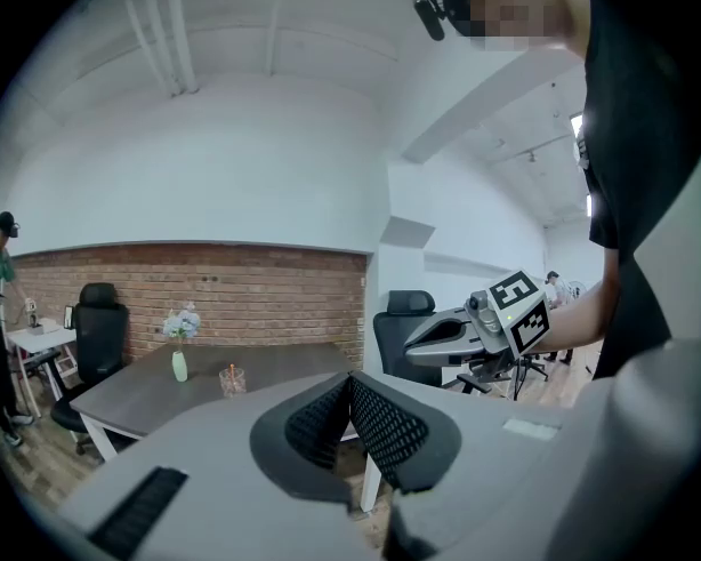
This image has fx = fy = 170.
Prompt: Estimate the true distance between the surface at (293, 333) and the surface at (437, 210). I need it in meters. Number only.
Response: 1.58

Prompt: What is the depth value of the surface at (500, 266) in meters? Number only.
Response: 1.86

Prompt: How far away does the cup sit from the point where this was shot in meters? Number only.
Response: 0.49

